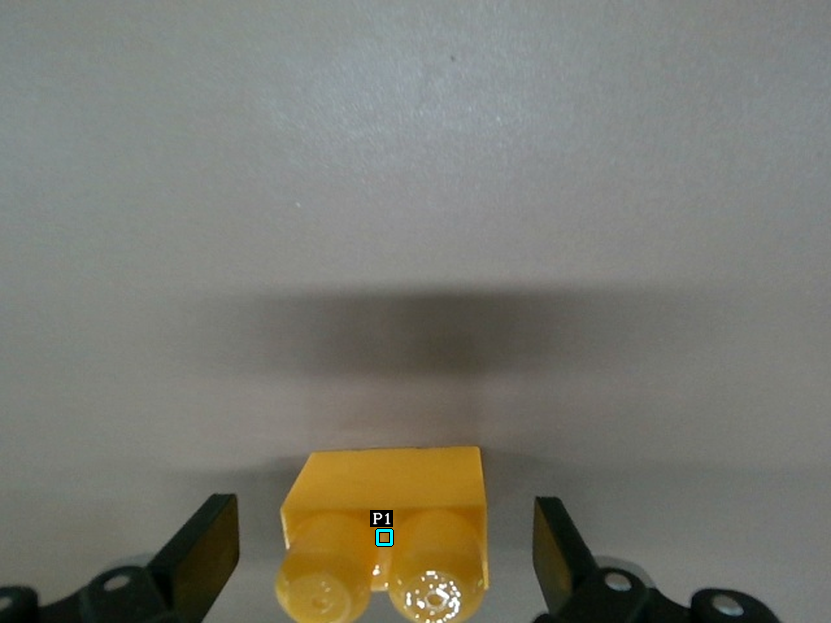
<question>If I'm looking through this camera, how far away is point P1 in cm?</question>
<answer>14.8</answer>
